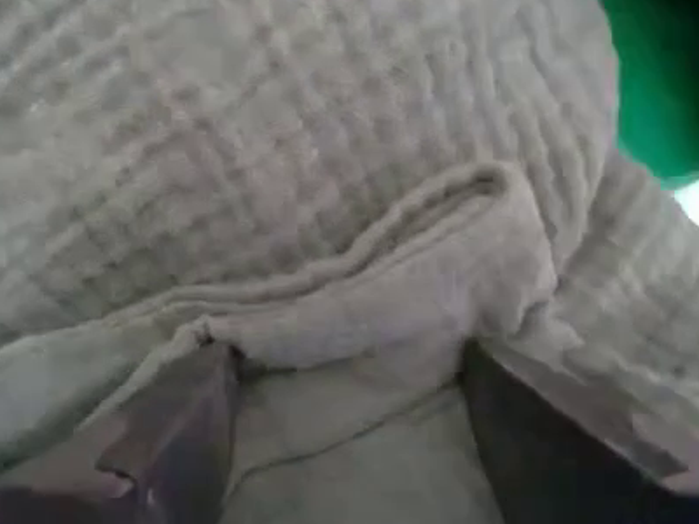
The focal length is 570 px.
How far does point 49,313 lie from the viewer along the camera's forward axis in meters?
0.095

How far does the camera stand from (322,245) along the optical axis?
10.8 cm

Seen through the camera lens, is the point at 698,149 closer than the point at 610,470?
No

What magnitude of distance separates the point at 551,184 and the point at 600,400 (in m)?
0.052

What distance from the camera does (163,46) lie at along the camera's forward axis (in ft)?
0.318

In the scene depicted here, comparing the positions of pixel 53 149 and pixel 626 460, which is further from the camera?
pixel 53 149

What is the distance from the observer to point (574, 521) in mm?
74

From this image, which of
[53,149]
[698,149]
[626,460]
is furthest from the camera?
[698,149]

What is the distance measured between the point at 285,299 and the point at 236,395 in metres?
0.019

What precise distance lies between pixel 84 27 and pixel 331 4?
0.043m

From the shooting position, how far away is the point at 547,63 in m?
0.120

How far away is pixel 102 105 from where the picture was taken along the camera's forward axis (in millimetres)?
95

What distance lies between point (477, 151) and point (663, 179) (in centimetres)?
7.3

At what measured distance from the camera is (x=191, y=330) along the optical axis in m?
0.096

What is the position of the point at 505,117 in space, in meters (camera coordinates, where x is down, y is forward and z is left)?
(-0.028, 0.116, -0.030)

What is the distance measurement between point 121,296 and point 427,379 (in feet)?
0.193

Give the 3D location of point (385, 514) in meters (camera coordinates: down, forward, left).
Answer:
(0.045, 0.099, -0.006)

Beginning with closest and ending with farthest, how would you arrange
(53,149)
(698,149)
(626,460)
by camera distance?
(626,460), (53,149), (698,149)

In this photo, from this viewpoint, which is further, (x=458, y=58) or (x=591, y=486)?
(x=458, y=58)

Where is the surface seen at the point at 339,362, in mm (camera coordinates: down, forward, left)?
(19, 106, 2)

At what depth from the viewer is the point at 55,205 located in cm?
9.3

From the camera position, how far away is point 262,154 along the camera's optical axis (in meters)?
0.101

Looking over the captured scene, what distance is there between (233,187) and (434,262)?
0.126ft
